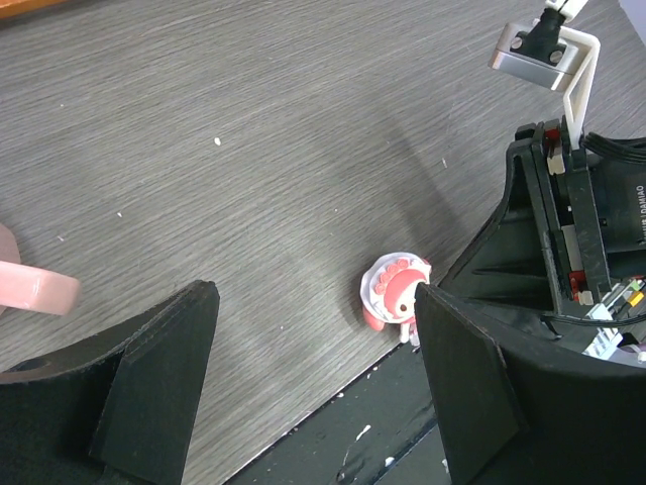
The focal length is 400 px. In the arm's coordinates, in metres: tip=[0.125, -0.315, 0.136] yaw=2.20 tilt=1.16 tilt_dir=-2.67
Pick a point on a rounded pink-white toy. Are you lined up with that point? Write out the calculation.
Rounded pink-white toy: at (389, 285)
Going straight down, the gripper lands at: (255, 316)
Offset right in the picture ≈ 0.079 m
Offset up in the picture ≈ 0.019 m
Picture right, in the arm's axes = (cos(yaw), sin(yaw)) = (cos(2.20), sin(2.20)) = (-0.589, 0.808)
Picture up, in the arm's axes = (-sin(yaw), cos(yaw)) = (-0.808, -0.589)
Move = offset right × picture right + offset up × picture up = 0.079 × (-0.589, 0.808) + 0.019 × (-0.808, -0.589) = (-0.062, 0.053) m
New position = tip + move = (0.125, -0.315) + (-0.062, 0.053) = (0.063, -0.262) m
Length of the move = √((-0.062)² + 0.053²) = 0.082 m
Lined up (within 0.02 m)? 0.082 ≥ 0.02, so no
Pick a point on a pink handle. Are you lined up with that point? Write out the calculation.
Pink handle: at (27, 288)
Going straight down, the gripper lands at: (255, 316)
Offset right in the picture ≈ -0.100 m
Offset up in the picture ≈ 0.001 m
Picture right, in the arm's axes = (cos(yaw), sin(yaw)) = (cos(2.20), sin(2.20)) = (-0.589, 0.808)
Picture up, in the arm's axes = (-sin(yaw), cos(yaw)) = (-0.808, -0.589)
Move = offset right × picture right + offset up × picture up = -0.100 × (-0.589, 0.808) + 0.001 × (-0.808, -0.589) = (0.058, -0.081) m
New position = tip + move = (0.125, -0.315) + (0.058, -0.081) = (0.183, -0.396) m
Length of the move = √(0.058² + (-0.081)²) = 0.100 m
Lined up (within 0.02 m)? 0.100 ≥ 0.02, so no
